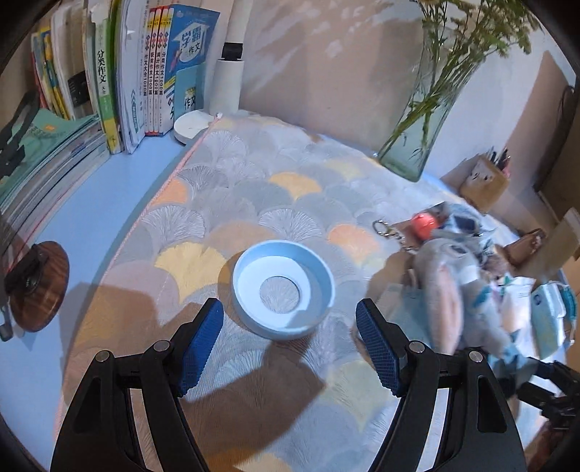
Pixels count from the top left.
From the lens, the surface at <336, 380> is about 4.6 in away.
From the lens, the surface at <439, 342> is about 4.1 in away.
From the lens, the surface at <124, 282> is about 4.8 in away.
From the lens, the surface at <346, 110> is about 13.7 in away.
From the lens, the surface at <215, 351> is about 4.5 in away.
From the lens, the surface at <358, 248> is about 7.7 in away.
